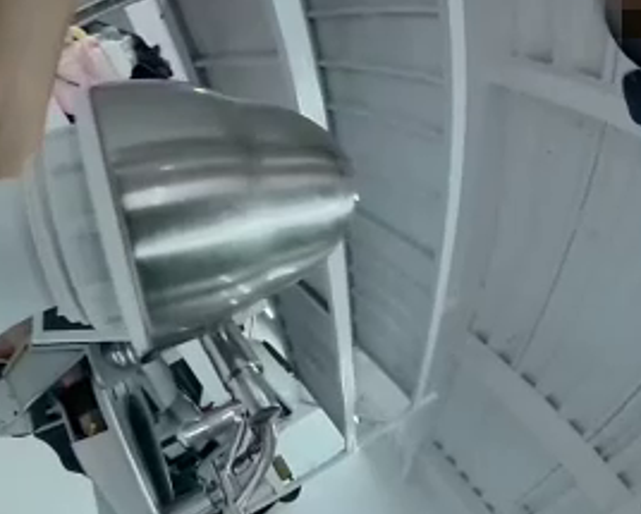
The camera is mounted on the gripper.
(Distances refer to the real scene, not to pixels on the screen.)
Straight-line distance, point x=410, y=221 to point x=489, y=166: 1.1 meters.
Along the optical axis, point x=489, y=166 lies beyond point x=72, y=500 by 1.8 meters.
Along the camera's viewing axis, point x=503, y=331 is 2.5 meters out.
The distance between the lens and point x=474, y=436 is 3.3 meters.
